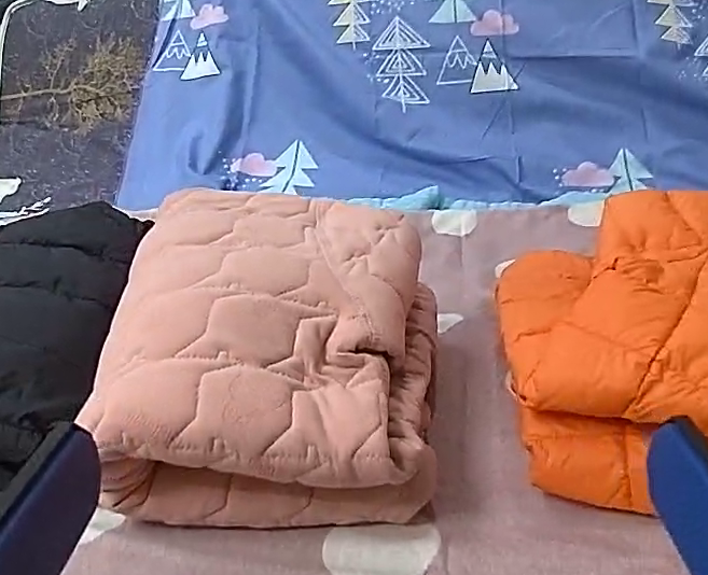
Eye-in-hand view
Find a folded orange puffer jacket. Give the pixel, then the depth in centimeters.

(691, 334), 35.4 cm

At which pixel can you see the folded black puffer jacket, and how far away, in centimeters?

(1, 334), 43.9 cm

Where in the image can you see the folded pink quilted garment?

(271, 355)

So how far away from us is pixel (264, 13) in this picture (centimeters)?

121.9

